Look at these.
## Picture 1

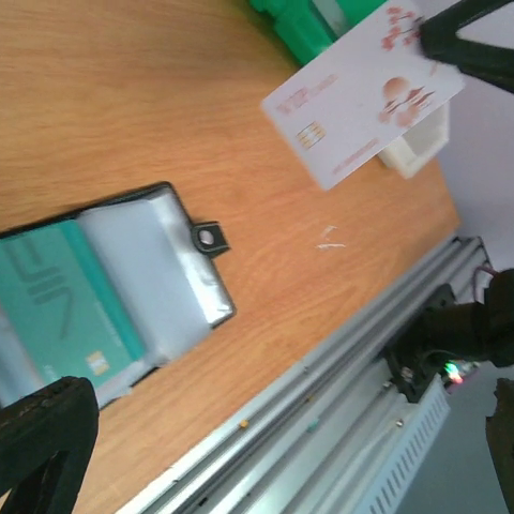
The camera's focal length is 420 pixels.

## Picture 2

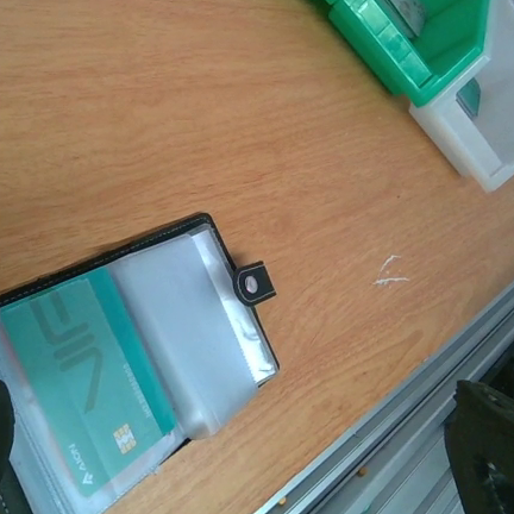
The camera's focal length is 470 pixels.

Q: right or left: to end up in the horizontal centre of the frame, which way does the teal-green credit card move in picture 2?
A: right
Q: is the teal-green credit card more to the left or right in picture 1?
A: left
